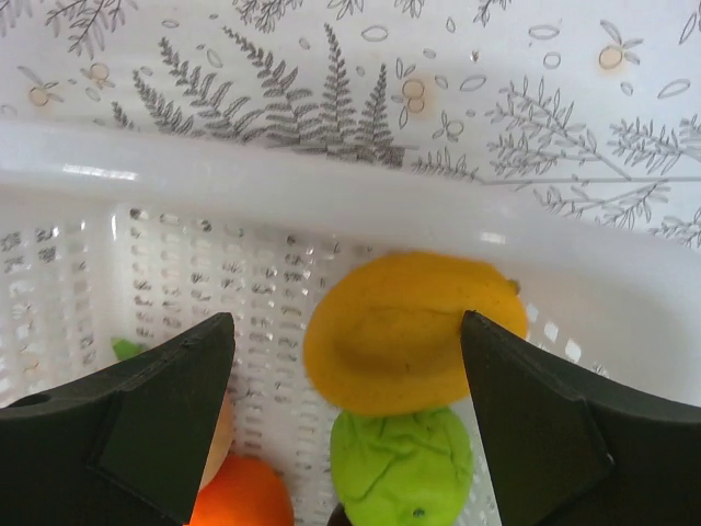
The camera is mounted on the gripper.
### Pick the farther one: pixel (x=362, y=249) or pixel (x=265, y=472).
pixel (x=265, y=472)

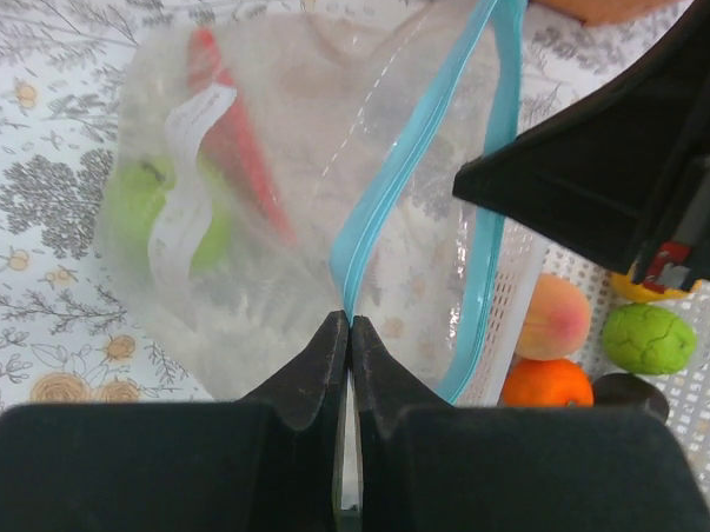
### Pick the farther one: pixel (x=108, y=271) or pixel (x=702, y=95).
pixel (x=108, y=271)

